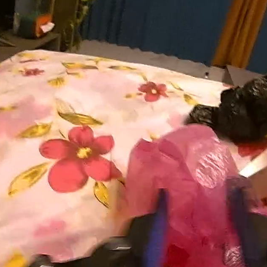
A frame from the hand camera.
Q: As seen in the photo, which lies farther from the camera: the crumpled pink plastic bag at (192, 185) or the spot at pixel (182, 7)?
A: the spot at pixel (182, 7)
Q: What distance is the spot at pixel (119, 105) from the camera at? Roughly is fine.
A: about 28 cm
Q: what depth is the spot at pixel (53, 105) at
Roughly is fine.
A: about 25 cm
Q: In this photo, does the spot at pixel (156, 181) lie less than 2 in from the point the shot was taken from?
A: no
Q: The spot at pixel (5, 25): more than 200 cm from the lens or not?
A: no
